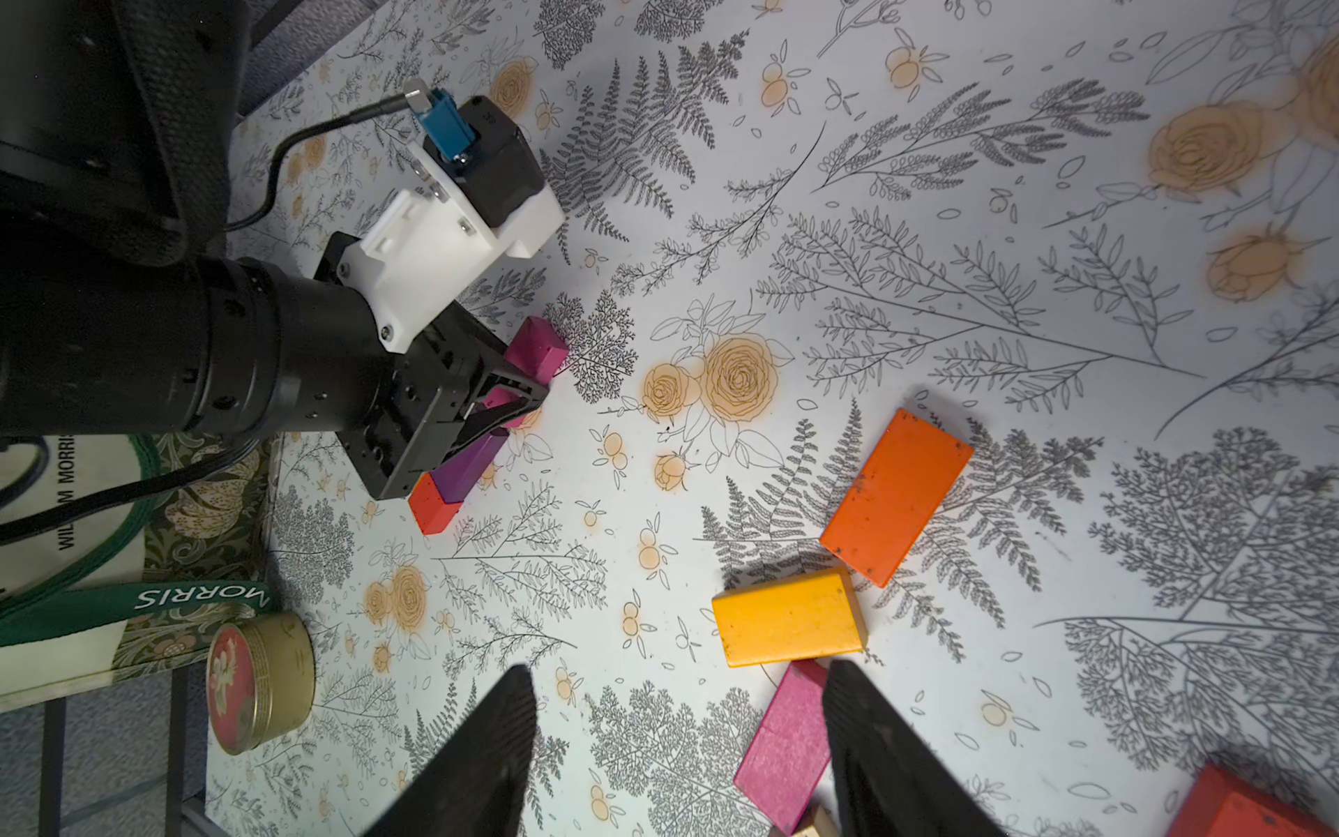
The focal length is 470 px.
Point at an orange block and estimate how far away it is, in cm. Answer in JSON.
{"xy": [918, 460], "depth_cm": 17.8}
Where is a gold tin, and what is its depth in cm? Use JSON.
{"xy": [262, 664], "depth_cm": 37.5}
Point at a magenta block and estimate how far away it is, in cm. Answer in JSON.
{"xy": [788, 757], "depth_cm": 19.5}
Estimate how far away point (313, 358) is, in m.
0.17
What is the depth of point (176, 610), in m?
0.40
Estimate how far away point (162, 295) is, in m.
0.14
